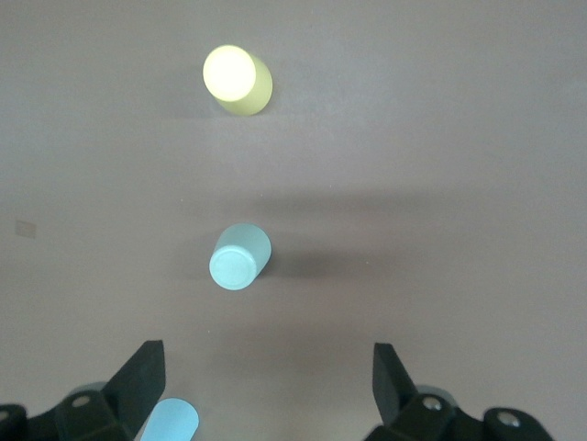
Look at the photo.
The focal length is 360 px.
shallower of point 82,386 and the green cup at 240,257: green cup at 240,257
nearer of point 122,63 and point 194,366: point 122,63
estimated depth of point 84,144 (m): 0.478
lens-to-point 141,85 distance (m): 0.458
lens-to-point 266,404 distance (m): 0.551
depth of point 174,97 (m): 0.460
distance from the green cup at 240,257 to point 141,85 (m): 0.261
